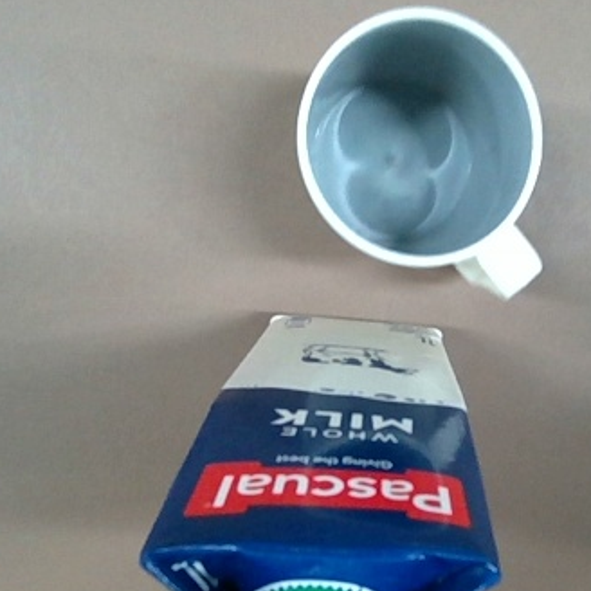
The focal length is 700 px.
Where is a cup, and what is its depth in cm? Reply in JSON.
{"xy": [418, 118], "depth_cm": 32.0}
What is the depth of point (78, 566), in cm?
34.9
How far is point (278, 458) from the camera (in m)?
0.152
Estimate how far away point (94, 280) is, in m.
0.323
